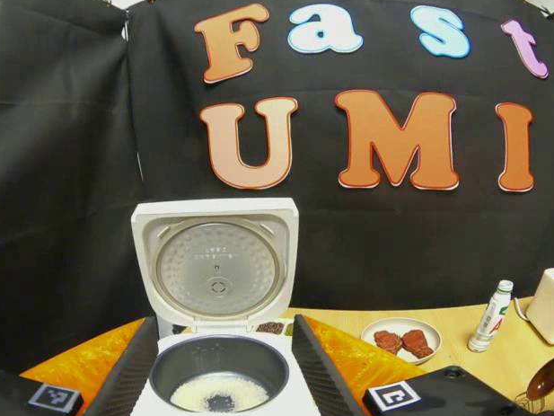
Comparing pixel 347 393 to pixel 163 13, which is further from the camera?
pixel 163 13

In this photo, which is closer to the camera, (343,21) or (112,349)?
(112,349)

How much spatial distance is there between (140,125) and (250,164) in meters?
0.48

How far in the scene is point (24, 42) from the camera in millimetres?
436

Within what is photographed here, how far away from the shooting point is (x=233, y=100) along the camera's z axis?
858mm

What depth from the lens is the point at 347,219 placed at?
832 millimetres

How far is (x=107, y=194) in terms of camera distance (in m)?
0.83

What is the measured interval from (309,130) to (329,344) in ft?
2.53

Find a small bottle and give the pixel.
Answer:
(492, 314)

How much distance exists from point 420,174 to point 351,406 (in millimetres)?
809

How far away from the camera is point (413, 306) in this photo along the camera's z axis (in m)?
0.82

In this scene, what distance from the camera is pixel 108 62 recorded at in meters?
0.82

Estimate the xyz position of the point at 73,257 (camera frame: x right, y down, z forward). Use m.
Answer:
(-0.589, 0.172, 0.676)

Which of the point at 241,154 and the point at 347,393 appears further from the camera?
the point at 241,154

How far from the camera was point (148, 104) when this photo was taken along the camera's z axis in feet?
3.08

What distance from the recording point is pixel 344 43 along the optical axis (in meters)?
0.74

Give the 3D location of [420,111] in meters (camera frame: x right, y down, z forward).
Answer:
(0.430, -0.306, 0.720)

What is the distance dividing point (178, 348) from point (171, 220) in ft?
0.75
